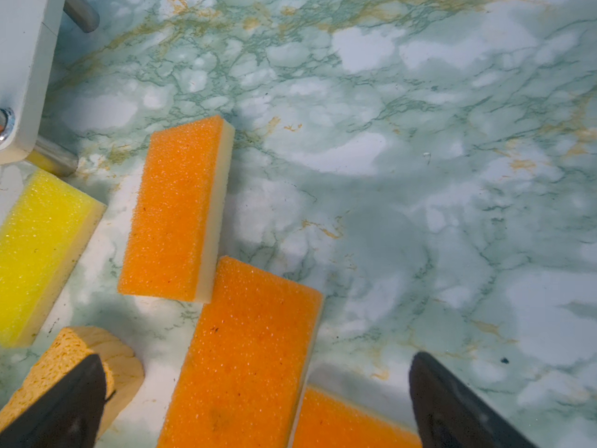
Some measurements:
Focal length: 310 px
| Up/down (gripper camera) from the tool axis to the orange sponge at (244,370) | down |
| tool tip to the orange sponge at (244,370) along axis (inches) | 2.1 |
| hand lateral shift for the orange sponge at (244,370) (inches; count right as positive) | -0.2 |
